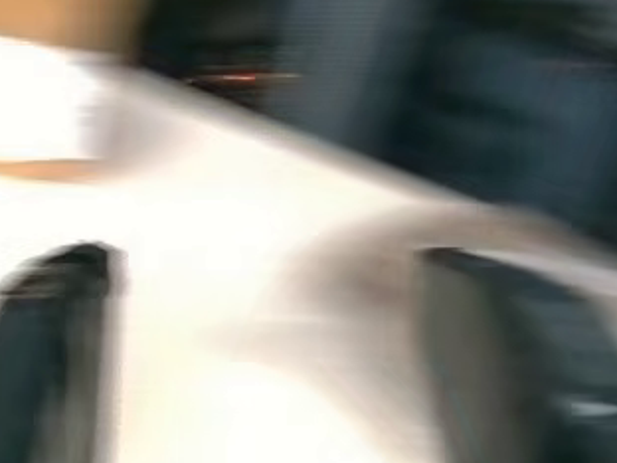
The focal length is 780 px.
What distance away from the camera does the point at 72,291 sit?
78mm

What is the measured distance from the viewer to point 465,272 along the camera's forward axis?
0.294ft

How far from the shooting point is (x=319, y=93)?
0.93m

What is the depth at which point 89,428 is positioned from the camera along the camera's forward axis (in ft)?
0.27

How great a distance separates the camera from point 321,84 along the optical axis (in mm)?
930

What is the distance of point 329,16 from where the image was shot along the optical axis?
3.039 feet

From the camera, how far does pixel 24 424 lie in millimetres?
60
